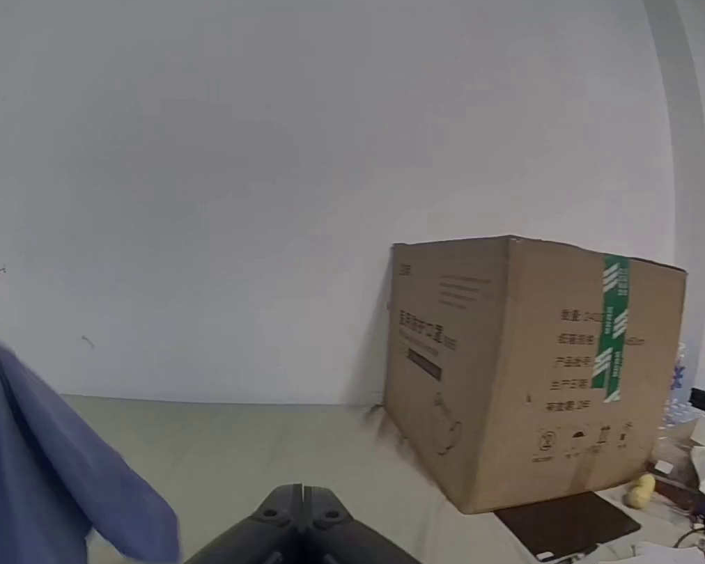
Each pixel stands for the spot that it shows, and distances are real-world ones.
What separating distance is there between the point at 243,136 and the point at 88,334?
2.497 ft

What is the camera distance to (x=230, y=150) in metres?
1.086

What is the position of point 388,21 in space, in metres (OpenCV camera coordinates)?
(0.144, -0.869, 1.158)

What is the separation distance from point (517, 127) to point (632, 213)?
660 millimetres

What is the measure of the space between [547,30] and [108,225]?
173.7 centimetres

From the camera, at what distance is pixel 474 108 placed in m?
1.232

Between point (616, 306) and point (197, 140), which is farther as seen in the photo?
point (197, 140)

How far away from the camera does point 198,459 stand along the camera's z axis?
736mm

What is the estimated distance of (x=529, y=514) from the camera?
2.050 ft

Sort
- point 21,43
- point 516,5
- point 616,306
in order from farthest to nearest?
1. point 516,5
2. point 21,43
3. point 616,306

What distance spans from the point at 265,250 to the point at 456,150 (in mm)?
686

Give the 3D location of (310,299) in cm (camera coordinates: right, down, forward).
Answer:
(-12.3, 5.0, 116.2)

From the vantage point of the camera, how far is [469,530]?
1.885 feet

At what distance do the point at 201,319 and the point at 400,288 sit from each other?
584 millimetres

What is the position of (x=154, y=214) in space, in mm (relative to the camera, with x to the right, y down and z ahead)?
(-567, -207, 1046)

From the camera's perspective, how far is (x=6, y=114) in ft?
2.956

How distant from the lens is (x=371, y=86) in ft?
3.803

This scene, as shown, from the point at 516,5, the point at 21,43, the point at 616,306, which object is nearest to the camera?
the point at 616,306

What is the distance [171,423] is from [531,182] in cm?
136.4

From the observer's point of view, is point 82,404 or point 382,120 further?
point 382,120

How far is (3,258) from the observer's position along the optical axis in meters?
0.932

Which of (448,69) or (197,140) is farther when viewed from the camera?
(448,69)

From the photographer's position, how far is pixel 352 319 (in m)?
1.194
